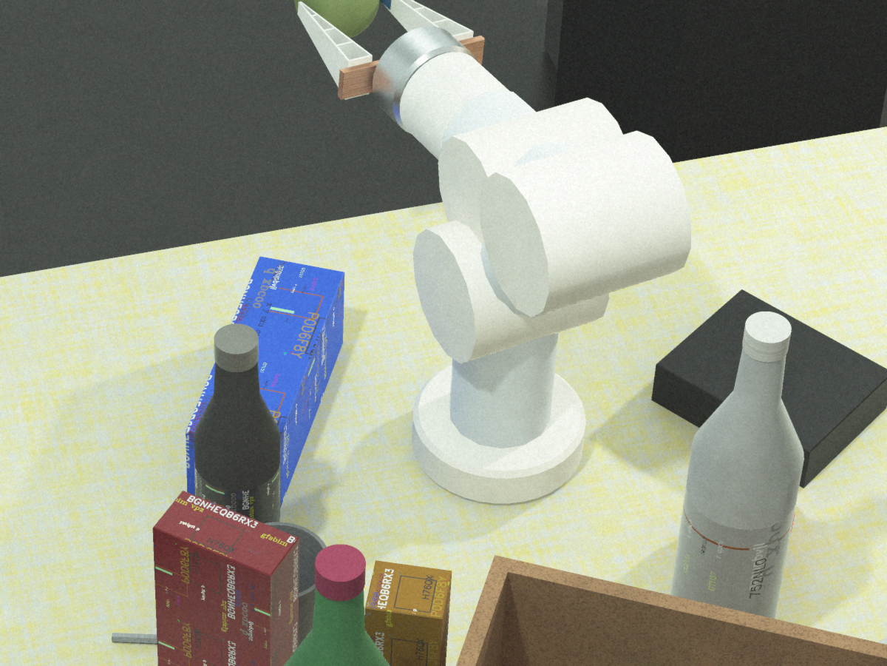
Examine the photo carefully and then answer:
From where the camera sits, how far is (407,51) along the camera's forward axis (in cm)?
211.5

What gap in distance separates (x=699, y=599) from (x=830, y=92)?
3.980 ft

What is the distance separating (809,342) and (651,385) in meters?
0.13

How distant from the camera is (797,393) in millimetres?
2192

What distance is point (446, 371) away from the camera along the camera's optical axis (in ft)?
7.22

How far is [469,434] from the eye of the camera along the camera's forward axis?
214.5cm

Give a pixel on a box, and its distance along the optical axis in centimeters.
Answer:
(813,382), 220.2 centimeters

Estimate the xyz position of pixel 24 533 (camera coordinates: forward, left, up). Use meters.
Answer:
(2.107, 0.308, -0.147)

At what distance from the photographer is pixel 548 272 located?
1874 millimetres

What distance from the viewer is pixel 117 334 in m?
2.27

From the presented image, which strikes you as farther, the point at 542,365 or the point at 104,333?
the point at 104,333

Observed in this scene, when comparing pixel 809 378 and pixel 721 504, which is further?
pixel 809 378

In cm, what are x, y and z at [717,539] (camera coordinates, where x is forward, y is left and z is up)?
(194.8, -18.6, -14.0)

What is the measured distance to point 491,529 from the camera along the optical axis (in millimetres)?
2130

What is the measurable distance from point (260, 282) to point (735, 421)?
0.46 meters

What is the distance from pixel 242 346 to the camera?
1.93m

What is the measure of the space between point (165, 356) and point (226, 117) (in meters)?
1.42
